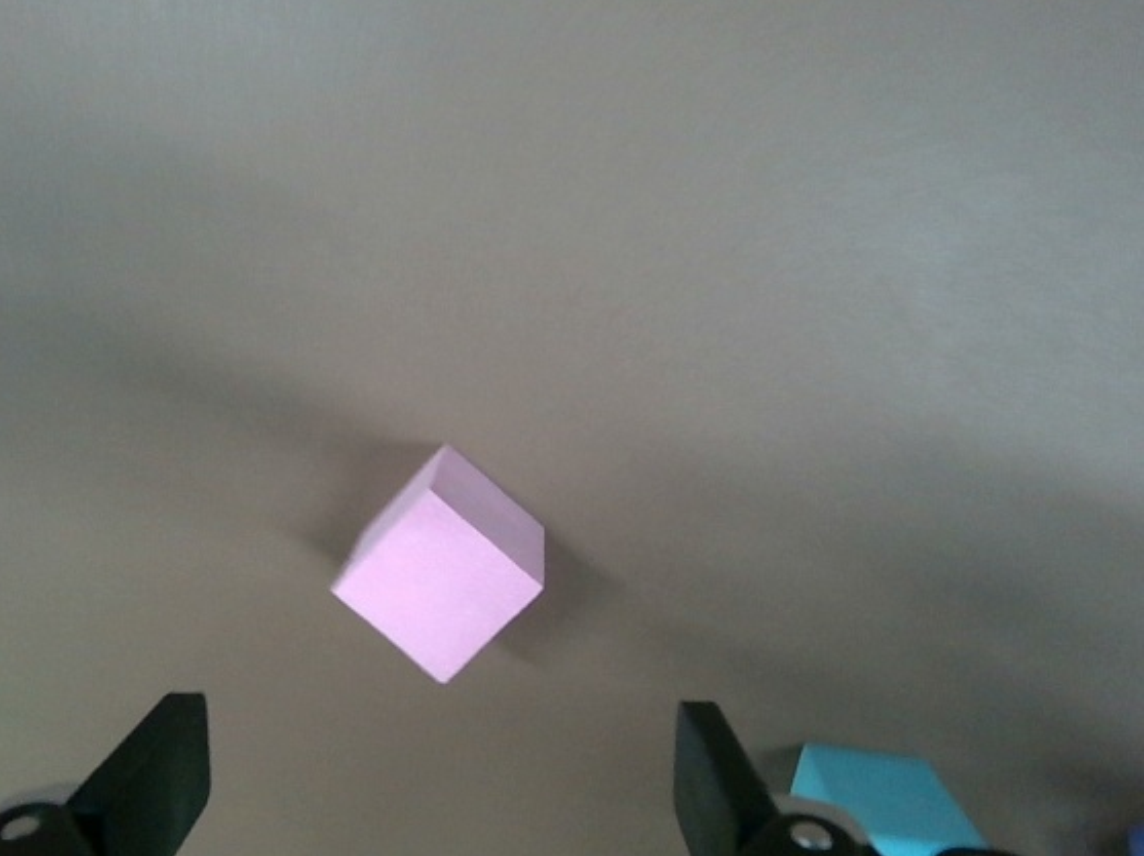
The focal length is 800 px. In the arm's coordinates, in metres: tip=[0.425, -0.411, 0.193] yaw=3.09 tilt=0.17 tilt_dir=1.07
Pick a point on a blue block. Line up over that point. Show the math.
Blue block: pixel (908, 815)
Spot straight below the gripper: (503, 469)
Offset right in the picture: about 0.174 m
Offset up in the picture: about -0.137 m
Picture right, in the arm's axes = (cos(yaw), sin(yaw)) = (cos(3.09), sin(3.09)) = (-0.999, 0.052)
Picture up, in the arm's axes = (-sin(yaw), cos(yaw)) = (-0.052, -0.999)
Move = offset right * picture right + offset up * picture up = 0.174 * (-0.999, 0.052) + (-0.137) * (-0.052, -0.999) = (-0.167, 0.146) m
Target = tip + move = (0.425, -0.411) + (-0.167, 0.146) = (0.258, -0.265) m
Distance to move = sqrt((-0.167)^2 + 0.146^2) = 0.222 m
Already lined up (within 0.02 m)? 0.222 >= 0.02, so no
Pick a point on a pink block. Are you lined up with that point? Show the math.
Pink block: pixel (448, 563)
Spot straight below the gripper: (503, 469)
Offset right in the picture: about -0.017 m
Offset up in the picture: about -0.019 m
Picture right, in the arm's axes = (cos(yaw), sin(yaw)) = (cos(3.09), sin(3.09)) = (-0.999, 0.052)
Picture up, in the arm's axes = (-sin(yaw), cos(yaw)) = (-0.052, -0.999)
Move = offset right * picture right + offset up * picture up = -0.017 * (-0.999, 0.052) + (-0.019) * (-0.052, -0.999) = (0.018, 0.018) m
Target = tip + move = (0.425, -0.411) + (0.018, 0.018) = (0.443, -0.393) m
Distance to move = sqrt(0.018^2 + 0.018^2) = 0.025 m
Lined up (within 0.02 m)? 0.025 >= 0.02, so no
